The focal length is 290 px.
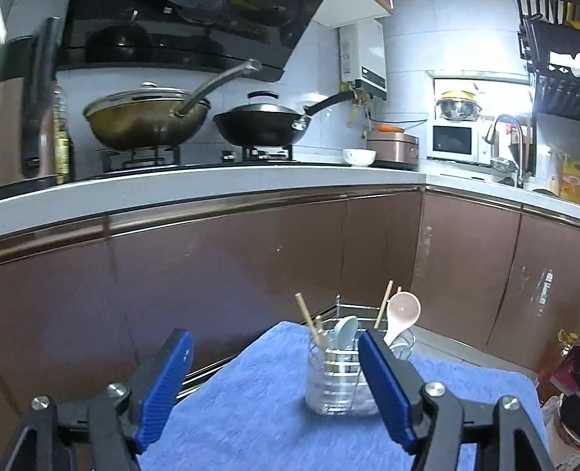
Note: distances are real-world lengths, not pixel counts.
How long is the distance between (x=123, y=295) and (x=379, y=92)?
1.714 m

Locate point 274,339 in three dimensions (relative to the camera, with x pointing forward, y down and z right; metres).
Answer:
(0.559, 0.214, -0.032)

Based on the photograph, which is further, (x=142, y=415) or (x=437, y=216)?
(x=437, y=216)

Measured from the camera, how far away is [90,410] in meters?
0.055

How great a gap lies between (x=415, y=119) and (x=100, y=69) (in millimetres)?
1693

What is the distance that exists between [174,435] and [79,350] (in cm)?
19.6

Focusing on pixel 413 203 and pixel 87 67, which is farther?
pixel 413 203

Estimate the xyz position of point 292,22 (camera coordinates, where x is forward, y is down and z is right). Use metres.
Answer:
(0.882, -0.831, 0.022)

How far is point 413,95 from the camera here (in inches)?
61.49

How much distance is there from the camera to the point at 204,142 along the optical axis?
3.285 ft

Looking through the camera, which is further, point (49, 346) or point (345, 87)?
point (345, 87)

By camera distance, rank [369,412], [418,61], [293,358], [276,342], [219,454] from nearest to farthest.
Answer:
[219,454] < [369,412] < [293,358] < [276,342] < [418,61]

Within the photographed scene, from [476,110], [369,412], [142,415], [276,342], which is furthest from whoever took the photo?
[476,110]

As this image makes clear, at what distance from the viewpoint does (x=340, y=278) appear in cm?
78.3

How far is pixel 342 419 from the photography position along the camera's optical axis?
35.5 cm

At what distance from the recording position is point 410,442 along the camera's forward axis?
2.30 inches

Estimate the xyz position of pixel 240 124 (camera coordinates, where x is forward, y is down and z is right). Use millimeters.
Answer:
(797, -333, -143)

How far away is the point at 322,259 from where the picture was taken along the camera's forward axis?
2.297 ft

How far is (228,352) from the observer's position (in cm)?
54.3

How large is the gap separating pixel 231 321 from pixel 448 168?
5.094ft

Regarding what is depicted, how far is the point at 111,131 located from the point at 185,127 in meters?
0.178

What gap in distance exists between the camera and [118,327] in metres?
0.369

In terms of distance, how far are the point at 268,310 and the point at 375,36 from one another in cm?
173.9
